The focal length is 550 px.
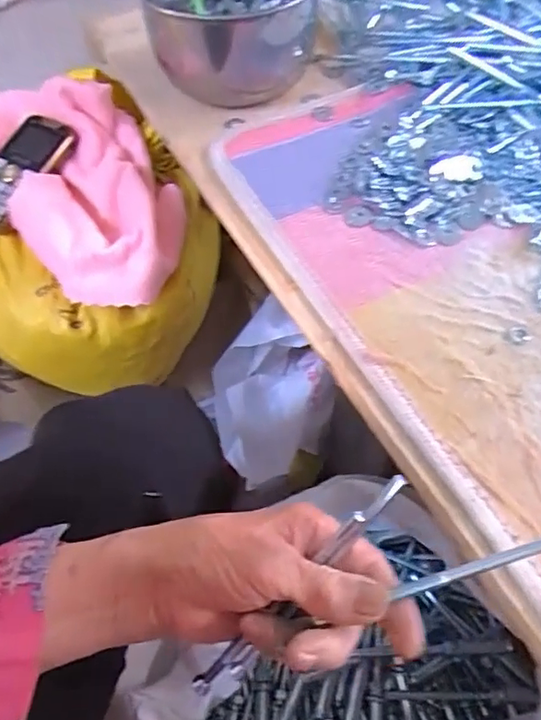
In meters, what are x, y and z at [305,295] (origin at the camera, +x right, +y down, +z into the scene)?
(0.025, -0.046, 0.387)

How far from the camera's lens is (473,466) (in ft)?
1.04

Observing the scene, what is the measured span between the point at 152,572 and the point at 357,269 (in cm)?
24.3

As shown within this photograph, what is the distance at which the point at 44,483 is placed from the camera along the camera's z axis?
38.8 centimetres

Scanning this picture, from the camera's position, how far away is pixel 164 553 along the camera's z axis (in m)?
0.28

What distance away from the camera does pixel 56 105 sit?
20.48 inches

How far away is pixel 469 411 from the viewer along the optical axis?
1.107 ft

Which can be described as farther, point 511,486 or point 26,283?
point 26,283

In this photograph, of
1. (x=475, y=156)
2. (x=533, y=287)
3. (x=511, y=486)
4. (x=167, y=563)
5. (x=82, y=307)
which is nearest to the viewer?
(x=167, y=563)

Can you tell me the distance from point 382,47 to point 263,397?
40.5cm

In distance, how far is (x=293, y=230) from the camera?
42.4 centimetres

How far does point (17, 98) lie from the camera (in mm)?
551

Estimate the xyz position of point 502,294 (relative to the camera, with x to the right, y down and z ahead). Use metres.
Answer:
(0.166, -0.047, 0.388)

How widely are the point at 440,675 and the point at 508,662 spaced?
59mm

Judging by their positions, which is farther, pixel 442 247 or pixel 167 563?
pixel 442 247

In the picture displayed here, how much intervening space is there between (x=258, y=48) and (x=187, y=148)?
126mm

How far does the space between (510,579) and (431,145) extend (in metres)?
0.34

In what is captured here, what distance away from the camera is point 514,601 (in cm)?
28.1

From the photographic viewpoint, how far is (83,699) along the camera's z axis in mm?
372

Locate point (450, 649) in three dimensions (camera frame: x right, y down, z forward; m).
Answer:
(0.150, 0.242, 0.460)

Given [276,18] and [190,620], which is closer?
[190,620]

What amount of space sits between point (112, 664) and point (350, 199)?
14.87 inches

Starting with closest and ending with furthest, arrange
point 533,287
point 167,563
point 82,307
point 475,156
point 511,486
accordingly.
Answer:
point 167,563, point 511,486, point 533,287, point 475,156, point 82,307
